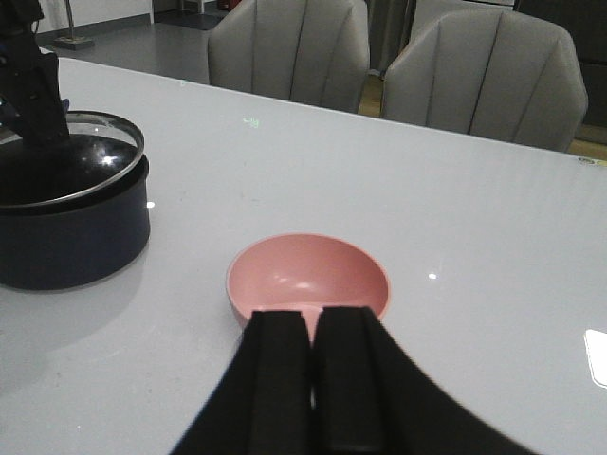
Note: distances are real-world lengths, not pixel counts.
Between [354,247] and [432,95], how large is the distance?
0.930 m

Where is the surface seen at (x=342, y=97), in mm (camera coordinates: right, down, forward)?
(99, -333, 1285)

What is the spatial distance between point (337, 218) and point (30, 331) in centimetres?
34.2

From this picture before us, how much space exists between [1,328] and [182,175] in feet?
0.996

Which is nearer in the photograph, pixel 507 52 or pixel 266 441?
pixel 266 441

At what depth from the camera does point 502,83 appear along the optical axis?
3.925 ft

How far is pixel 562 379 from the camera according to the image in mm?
392

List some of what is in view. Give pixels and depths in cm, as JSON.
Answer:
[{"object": "pot", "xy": [67, 227], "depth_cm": 39.9}, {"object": "pink bowl", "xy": [307, 281], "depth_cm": 45.0}]

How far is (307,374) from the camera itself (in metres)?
0.092

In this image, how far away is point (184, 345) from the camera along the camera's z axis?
39.2 cm

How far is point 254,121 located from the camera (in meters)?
0.839

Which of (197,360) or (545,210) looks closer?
(197,360)

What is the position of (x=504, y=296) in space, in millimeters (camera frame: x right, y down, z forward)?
(201, 80, 478)

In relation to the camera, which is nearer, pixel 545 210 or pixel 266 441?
pixel 266 441

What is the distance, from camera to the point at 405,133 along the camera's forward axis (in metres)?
0.846

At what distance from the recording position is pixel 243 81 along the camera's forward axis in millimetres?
1385

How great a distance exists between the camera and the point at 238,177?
2.135 feet

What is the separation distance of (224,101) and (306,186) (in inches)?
14.29
